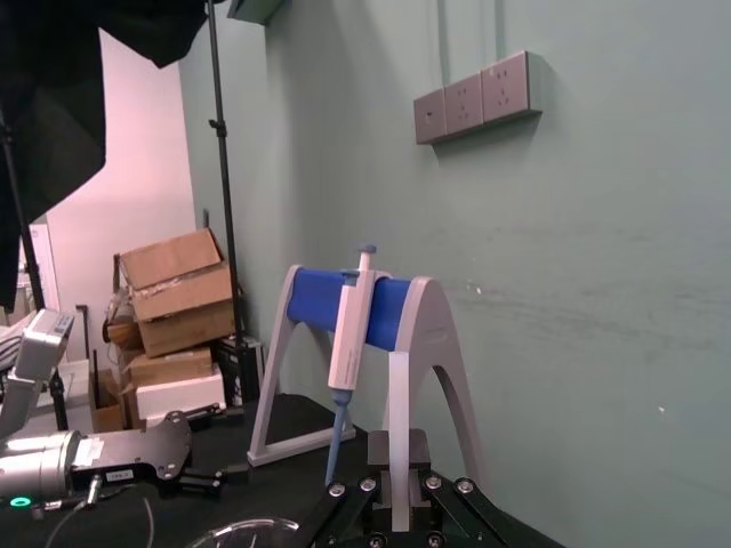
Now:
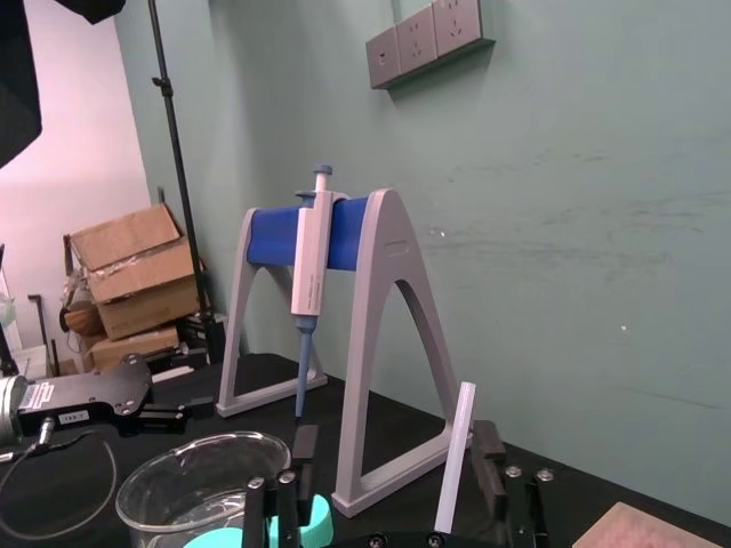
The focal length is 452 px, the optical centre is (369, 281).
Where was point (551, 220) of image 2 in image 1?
[590, 292]
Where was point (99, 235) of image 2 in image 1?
[147, 257]
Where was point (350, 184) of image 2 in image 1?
[389, 231]
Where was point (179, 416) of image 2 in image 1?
[216, 483]
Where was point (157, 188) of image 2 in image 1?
[202, 210]
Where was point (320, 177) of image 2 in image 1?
[364, 256]
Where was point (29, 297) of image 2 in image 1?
[76, 307]
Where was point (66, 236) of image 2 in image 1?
[116, 255]
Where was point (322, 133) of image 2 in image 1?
[365, 179]
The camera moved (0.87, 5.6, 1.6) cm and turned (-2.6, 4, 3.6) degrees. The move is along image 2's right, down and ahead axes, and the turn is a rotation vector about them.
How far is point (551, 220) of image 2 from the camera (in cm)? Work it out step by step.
Same point in image 1: (590, 292)
Lens distortion: small
Corrected for the turn = (590, 292) rotated by (2.6, -4, -3.6) degrees = (552, 259)
Parallax in y = 259 − 220 = 39 px
Pixels from centre = 259 − 281 = -22 px
Depth = (focal length × move down − pixels from centre × move ahead) / parallax = (452 × 5.6 − (-22) × 1.6) / 39 = (2531.2 − (-35.2)) / 39 = 2566.4 / 39 = 65.8 cm
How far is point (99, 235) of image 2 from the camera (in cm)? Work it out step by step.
Same point in image 1: (147, 257)
Lens distortion: small
Corrected for the turn = (147, 257) rotated by (2.6, -4, -3.6) degrees = (104, 251)
Parallax in y = 251 − 235 = 16 px
Pixels from centre = 251 − 281 = -30 px
Depth = (focal length × move down − pixels from centre × move ahead) / parallax = (452 × 5.6 − (-30) × 1.6) / 16 = (2531.2 − (-48)) / 16 = 2579.2 / 16 = 161.2 cm
